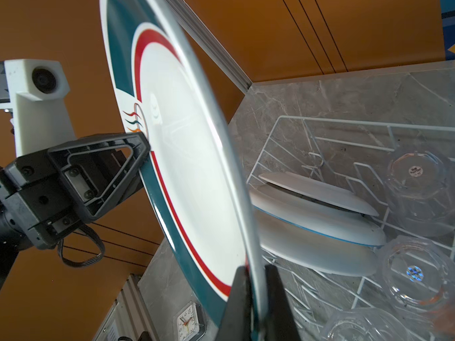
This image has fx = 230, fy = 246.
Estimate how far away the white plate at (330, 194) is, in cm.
29.3
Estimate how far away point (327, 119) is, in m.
0.514
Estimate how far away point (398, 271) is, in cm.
21.9
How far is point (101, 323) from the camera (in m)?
0.678
